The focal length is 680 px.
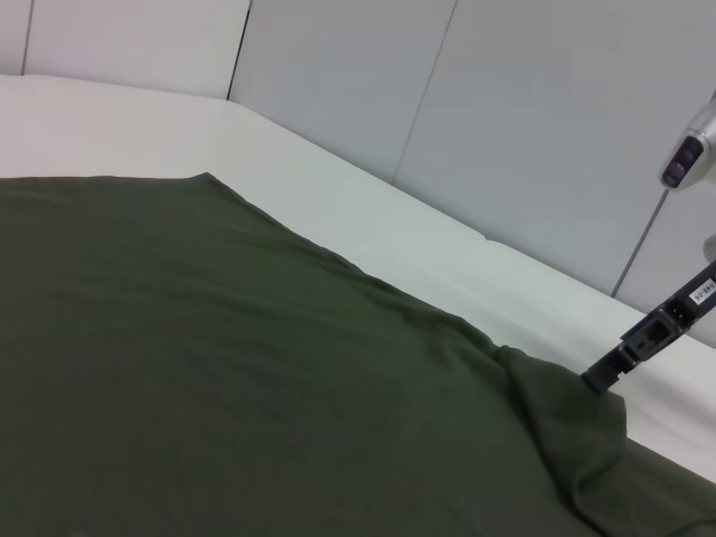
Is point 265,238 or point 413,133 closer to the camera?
point 265,238

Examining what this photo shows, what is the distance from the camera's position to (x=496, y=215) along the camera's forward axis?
3.233ft

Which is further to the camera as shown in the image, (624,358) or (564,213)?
(564,213)

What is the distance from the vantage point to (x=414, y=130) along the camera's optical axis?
3.419 ft

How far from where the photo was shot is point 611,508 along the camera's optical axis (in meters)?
0.44

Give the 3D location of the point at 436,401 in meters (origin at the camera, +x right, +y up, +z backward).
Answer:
(0.063, -0.093, -0.497)

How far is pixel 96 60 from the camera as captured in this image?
103.0 cm

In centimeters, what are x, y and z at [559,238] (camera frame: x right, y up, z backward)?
(28.6, 4.7, -93.5)

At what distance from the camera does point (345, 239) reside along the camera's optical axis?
2.505 feet

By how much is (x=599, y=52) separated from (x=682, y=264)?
28.7 centimetres

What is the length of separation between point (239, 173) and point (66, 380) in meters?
0.51

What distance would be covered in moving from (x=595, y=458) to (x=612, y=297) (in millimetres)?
464

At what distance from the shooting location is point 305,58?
1140mm

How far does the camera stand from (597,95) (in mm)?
877

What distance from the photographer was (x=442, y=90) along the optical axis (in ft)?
3.30

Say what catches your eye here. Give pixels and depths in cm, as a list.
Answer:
- shirt [225, 358]: 46.0 cm

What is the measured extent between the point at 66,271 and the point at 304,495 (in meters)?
0.26

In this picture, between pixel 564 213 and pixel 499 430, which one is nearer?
pixel 499 430
